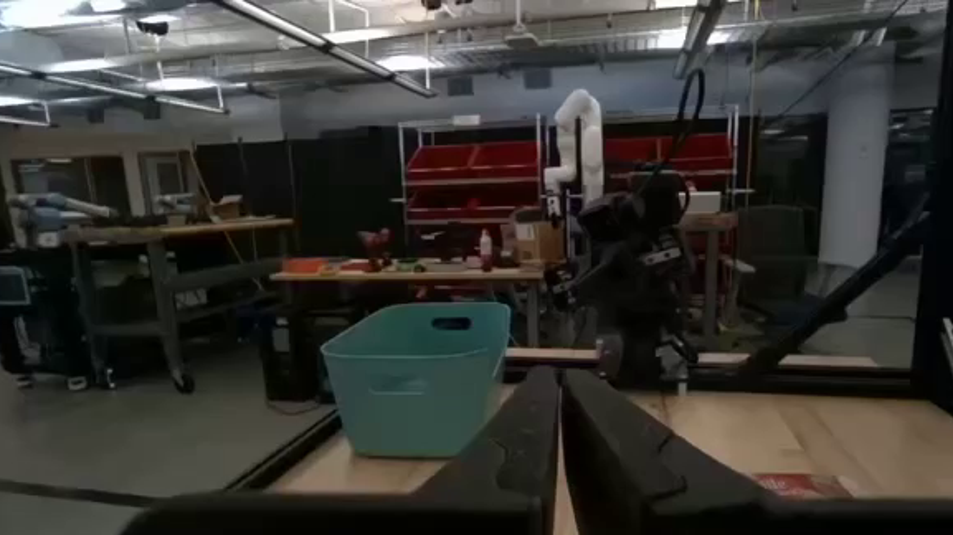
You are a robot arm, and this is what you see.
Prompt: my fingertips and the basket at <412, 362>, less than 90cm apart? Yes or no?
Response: Yes

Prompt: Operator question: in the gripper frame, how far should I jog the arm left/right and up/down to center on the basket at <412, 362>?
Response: 11.1cm left and 17.0cm down

